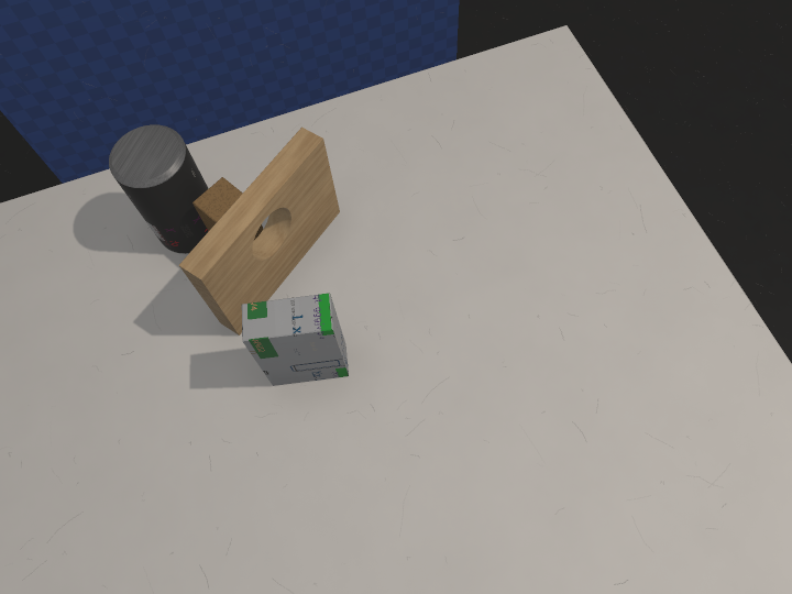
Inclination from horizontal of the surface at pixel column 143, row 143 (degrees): 0
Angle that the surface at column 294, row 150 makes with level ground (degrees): 0
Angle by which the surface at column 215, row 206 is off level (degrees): 0
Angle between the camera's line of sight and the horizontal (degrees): 65
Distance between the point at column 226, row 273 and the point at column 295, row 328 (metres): 0.09
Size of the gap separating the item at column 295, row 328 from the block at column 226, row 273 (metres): 0.04
